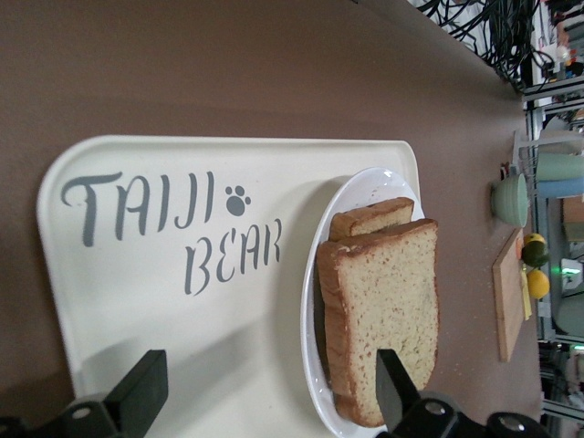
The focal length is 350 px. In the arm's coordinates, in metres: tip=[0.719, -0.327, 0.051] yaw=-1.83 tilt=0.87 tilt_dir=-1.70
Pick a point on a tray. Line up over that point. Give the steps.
Tray: pixel (177, 237)
Where the gripper would land: (204, 335)
Error right in the image ≈ -0.016 m
Error up in the image ≈ 0.056 m
Image right, in the arm's axes = (cos(yaw), sin(yaw)) = (cos(-1.83), sin(-1.83)) = (-0.256, -0.967)
Image up, in the arm's axes = (-sin(yaw), cos(yaw)) = (0.967, -0.256)
Move = error right × image right + error up × image up = -0.016 × (-0.256, -0.967) + 0.056 × (0.967, -0.256) = (0.058, 0.001) m
Goal = tip + move = (0.719, -0.327) + (0.058, 0.001) = (0.777, -0.326) m
Distance to move = √(0.058² + 0.001²) = 0.058 m
Lined up already (within 0.02 m)? 0.058 ≥ 0.02, so no
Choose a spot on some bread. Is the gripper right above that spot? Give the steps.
Bread: pixel (378, 276)
Where the gripper would land: (204, 335)
Error right in the image ≈ 0.104 m
Error up in the image ≈ 0.025 m
Image right, in the arm's axes = (cos(yaw), sin(yaw)) = (cos(-1.83), sin(-1.83)) = (-0.256, -0.967)
Image up, in the arm's axes = (-sin(yaw), cos(yaw)) = (0.967, -0.256)
Move = error right × image right + error up × image up = 0.104 × (-0.256, -0.967) + 0.025 × (0.967, -0.256) = (-0.002, -0.107) m
Goal = tip + move = (0.719, -0.327) + (-0.002, -0.107) = (0.717, -0.434) m
Distance to move = √((-0.002)² + (-0.107)²) = 0.107 m
Lined up (within 0.02 m)? 0.107 ≥ 0.02, so no
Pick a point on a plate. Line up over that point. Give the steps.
Plate: pixel (376, 184)
Where the gripper would land: (204, 335)
Error right in the image ≈ 0.159 m
Error up in the image ≈ 0.096 m
Image right, in the arm's axes = (cos(yaw), sin(yaw)) = (cos(-1.83), sin(-1.83)) = (-0.256, -0.967)
Image up, in the arm's axes = (-sin(yaw), cos(yaw)) = (0.967, -0.256)
Move = error right × image right + error up × image up = 0.159 × (-0.256, -0.967) + 0.096 × (0.967, -0.256) = (0.052, -0.178) m
Goal = tip + move = (0.719, -0.327) + (0.052, -0.178) = (0.771, -0.505) m
Distance to move = √(0.052² + (-0.178)²) = 0.185 m
Lined up already (within 0.02 m)? 0.185 ≥ 0.02, so no
